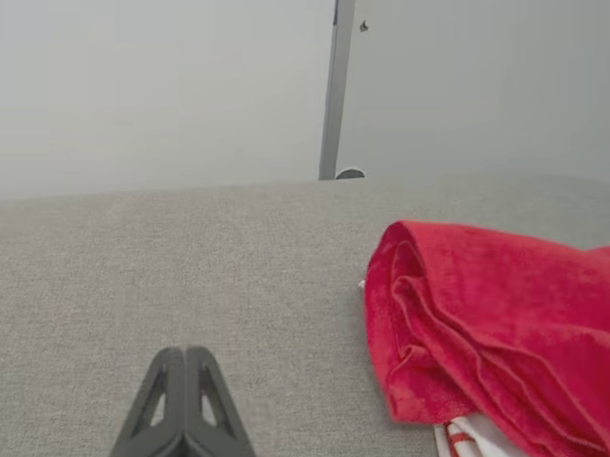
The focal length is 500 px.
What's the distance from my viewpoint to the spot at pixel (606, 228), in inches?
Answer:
approx. 16.7 in
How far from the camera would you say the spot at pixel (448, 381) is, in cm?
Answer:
approx. 24.1 cm
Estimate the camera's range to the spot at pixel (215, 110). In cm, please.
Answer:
approx. 61.4 cm
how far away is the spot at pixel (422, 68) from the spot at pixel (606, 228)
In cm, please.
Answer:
approx. 34.1 cm
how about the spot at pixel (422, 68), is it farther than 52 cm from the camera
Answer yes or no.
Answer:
yes
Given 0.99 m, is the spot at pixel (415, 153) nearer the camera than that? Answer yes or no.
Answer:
yes
